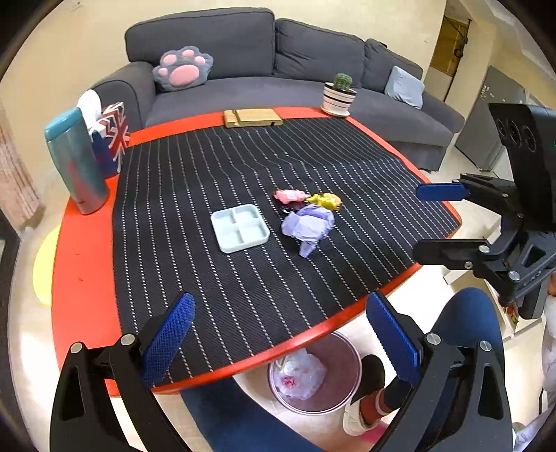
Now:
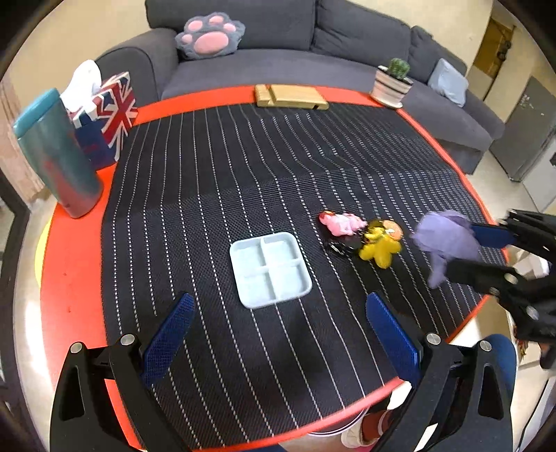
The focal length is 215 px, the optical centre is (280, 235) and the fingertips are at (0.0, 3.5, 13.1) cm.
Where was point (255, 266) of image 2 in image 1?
[228, 225]
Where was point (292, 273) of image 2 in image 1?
[255, 228]
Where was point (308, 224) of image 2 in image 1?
[266, 200]
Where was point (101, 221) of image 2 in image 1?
[112, 212]
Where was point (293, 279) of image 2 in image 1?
[256, 231]
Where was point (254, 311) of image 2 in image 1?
[230, 255]
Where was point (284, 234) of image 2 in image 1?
[248, 205]
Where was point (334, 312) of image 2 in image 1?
[289, 253]
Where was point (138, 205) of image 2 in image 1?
[142, 199]
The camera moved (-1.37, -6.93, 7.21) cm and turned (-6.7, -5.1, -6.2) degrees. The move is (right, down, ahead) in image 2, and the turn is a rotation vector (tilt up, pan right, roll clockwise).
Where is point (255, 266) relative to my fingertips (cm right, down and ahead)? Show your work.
In image 1: (228, 225)
Lens distortion: small
With the camera's turn undone = (228, 225) rotated by (6.7, 5.1, 6.2) degrees = (250, 195)
Shift in y = 195 - 266 = -71 px
Pixels from centre = 195 - 235 = -40 px
Depth = (focal length * move down - pixels from centre * move ahead) / shift = (215 * (-6.93) - (-40) * 7.21) / (-71) = (-1489.95 - (-288.4)) / (-71) = -1201.55 / (-71) = 16.9 cm
Right of the camera = (x - centre x) * depth / focal length = (255 - 280) * 16.9 / 215 = -2.0 cm
Down from the camera = (y - centre y) * depth / focal length = (266 - 235) * 16.9 / 215 = 2.4 cm
Offset = (right, down, depth) - fingertips = (-2.0, 2.4, 16.9) - (0.0, 3.5, 13.1) = (-2.0, -1.1, 3.8) cm
Between the fingers? no
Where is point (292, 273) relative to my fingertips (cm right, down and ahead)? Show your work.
In image 1: (255, 228)
Lens distortion: small
With the camera's turn undone = (255, 228) rotated by (6.7, 5.1, 6.2) degrees = (276, 201)
Shift in y = 201 - 273 = -72 px
Pixels from centre = 201 - 235 = -34 px
Depth = (focal length * move down - pixels from centre * move ahead) / shift = (215 * (-6.93) - (-34) * 7.21) / (-72) = (-1489.95 - (-245.14)) / (-72) = -1244.81 / (-72) = 17.3 cm
Right of the camera = (x - centre x) * depth / focal length = (292 - 280) * 17.3 / 215 = 1.0 cm
Down from the camera = (y - centre y) * depth / focal length = (273 - 235) * 17.3 / 215 = 3.1 cm
Offset = (right, down, depth) - fingertips = (1.0, 3.1, 17.3) - (0.0, 3.5, 13.1) = (1.0, -0.4, 4.2) cm
Between the fingers? no
